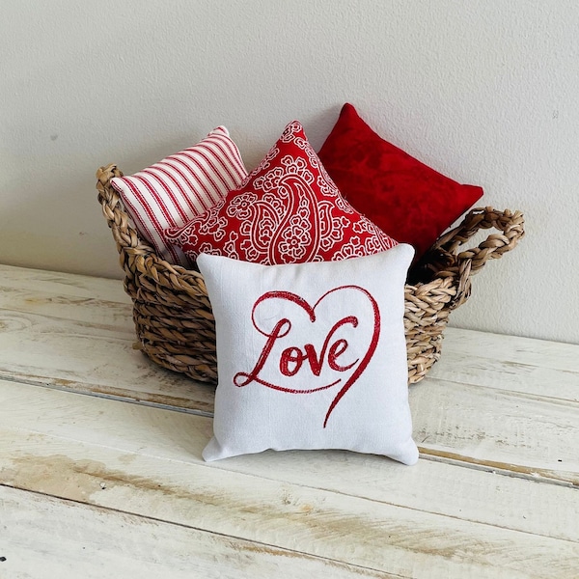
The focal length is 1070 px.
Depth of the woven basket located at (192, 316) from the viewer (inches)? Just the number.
31
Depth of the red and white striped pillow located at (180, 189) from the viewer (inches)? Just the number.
32
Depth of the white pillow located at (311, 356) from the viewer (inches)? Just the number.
28
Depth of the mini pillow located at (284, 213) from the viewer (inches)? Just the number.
31
